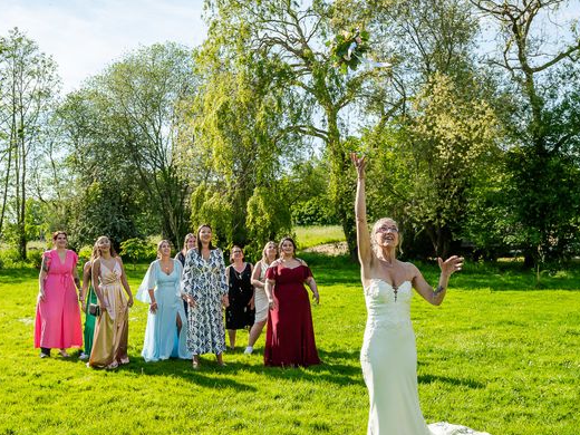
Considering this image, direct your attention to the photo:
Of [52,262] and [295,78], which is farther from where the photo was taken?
[295,78]

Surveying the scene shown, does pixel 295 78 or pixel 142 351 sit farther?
pixel 295 78

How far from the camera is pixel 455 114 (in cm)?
2439

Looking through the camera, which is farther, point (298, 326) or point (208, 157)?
point (208, 157)

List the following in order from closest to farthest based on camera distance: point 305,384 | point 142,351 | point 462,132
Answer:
1. point 305,384
2. point 142,351
3. point 462,132

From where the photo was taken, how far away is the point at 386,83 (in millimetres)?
26838

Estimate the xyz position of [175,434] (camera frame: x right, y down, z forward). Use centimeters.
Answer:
(-127, 241, 705)

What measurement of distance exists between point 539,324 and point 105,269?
9.28 meters

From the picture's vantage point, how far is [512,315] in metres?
15.4

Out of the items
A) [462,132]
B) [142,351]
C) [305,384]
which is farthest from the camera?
[462,132]

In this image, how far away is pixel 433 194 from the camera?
990 inches

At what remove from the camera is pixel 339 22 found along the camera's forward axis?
2620cm

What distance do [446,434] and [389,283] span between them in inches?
81.3

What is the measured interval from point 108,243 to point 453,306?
9858 millimetres

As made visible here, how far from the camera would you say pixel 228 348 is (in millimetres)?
12235

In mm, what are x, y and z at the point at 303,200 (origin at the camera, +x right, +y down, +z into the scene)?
(654, -808, 30042)

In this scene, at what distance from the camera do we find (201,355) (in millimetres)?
11703

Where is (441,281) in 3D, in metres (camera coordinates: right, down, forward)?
(1.45, 0.62, 6.12)

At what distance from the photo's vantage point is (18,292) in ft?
74.4

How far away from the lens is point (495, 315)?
15.4 metres

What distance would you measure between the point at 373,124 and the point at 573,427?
2144 cm

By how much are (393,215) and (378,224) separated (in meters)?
21.0

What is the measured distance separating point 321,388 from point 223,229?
17.4 metres
